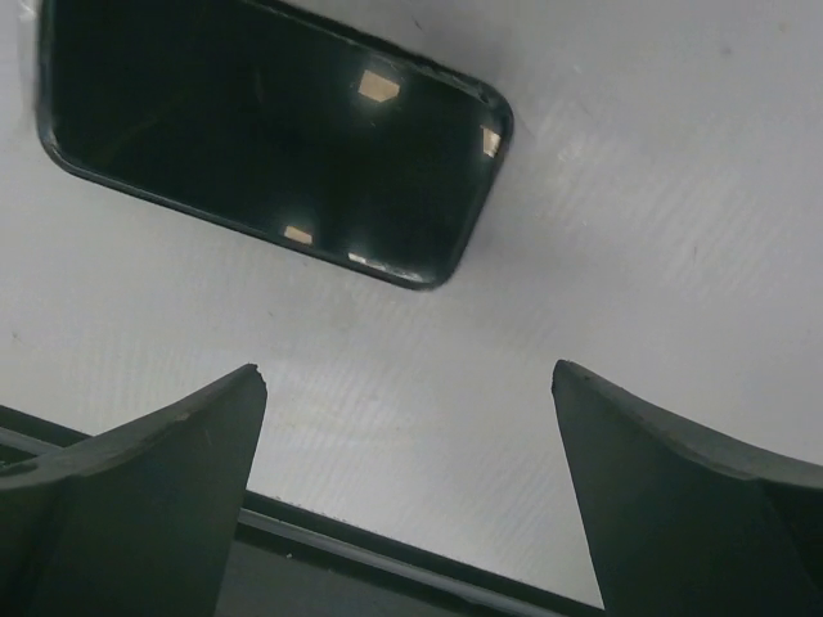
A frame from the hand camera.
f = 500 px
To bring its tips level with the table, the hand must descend 5.9 centimetres.
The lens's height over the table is 18.4 centimetres.
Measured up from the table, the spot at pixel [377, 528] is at 0.0 centimetres.
